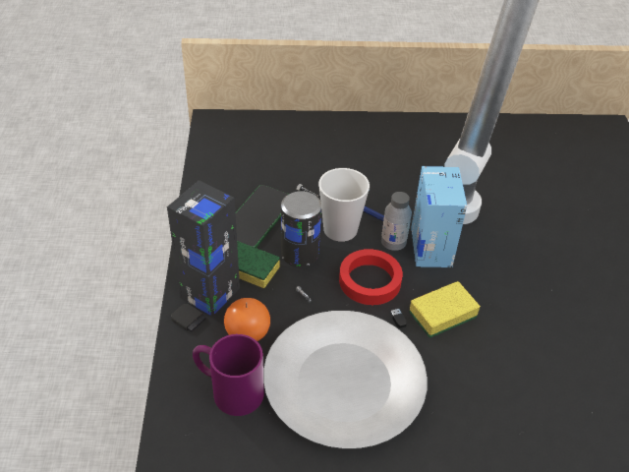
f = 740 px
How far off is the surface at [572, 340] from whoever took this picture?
About 117.6 cm.

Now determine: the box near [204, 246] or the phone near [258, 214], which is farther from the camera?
It's the phone.

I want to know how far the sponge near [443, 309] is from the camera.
I'd estimate 117.4 cm.

